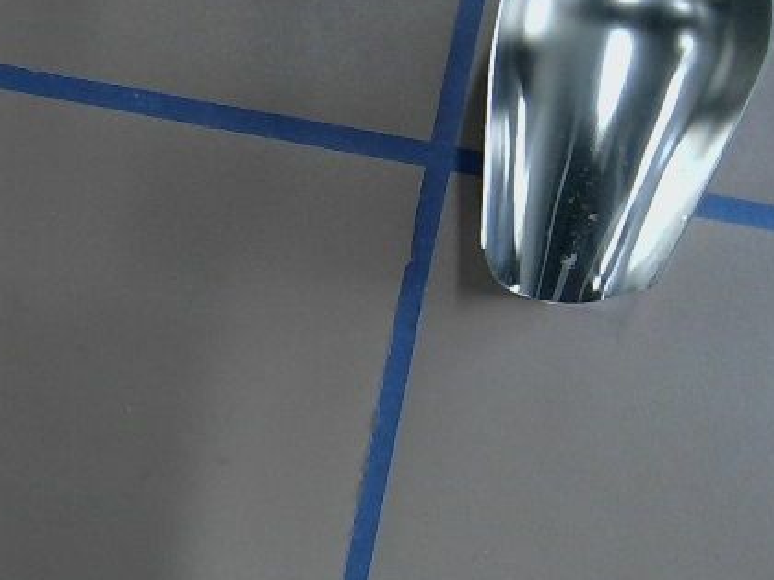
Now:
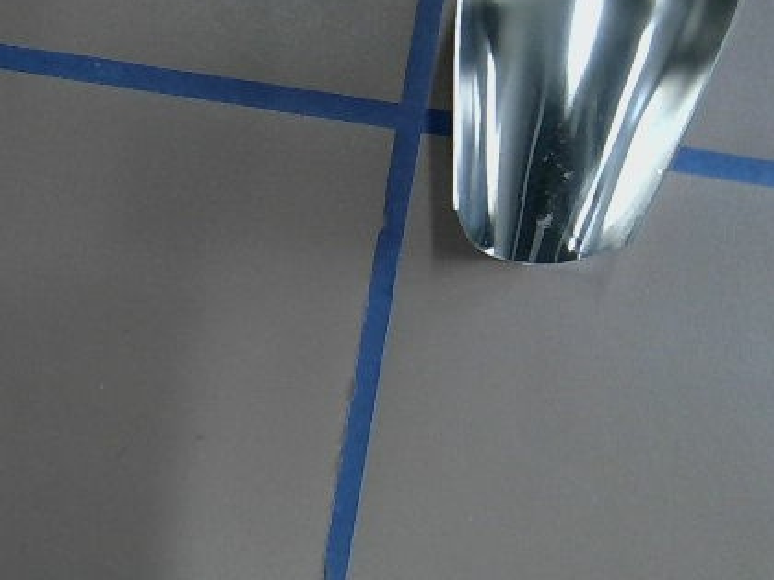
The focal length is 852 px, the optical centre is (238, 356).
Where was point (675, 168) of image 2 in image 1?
[700, 214]
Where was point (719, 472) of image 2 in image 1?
[735, 513]
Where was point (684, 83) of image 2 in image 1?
[711, 131]
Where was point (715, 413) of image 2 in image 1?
[733, 455]
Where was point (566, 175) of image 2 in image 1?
[592, 217]
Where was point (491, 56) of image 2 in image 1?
[522, 98]
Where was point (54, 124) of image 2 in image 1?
[92, 151]
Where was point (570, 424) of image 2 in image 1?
[589, 461]
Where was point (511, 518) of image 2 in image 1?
[528, 552]
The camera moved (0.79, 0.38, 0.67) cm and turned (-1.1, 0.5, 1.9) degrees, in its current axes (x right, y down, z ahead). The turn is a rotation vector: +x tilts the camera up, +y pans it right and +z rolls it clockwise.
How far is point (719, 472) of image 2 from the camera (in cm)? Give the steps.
In image 1: (735, 513)
Lens distortion: small
With the camera's turn undone = (735, 513) rotated by (1.1, -0.5, -1.9) degrees = (728, 479)
Parallax in x = 728 - 719 = 9 px, too small to triangulate
Depth by eye ~ 34.0 cm
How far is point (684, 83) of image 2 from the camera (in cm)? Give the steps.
In image 1: (711, 131)
Lens distortion: small
With the camera's turn undone = (711, 131) rotated by (1.1, -0.5, -1.9) degrees = (696, 99)
Parallax in y = 99 - 83 = 16 px
Pixels from centre = 99 - 356 = -257 px
Depth = (focal length * move down - pixels from centre * move ahead) / parallax = (852 * 0.38 - (-257) * 0.67) / 16 = (323.76 - (-172.19)) / 16 = 495.95 / 16 = 31.0 cm
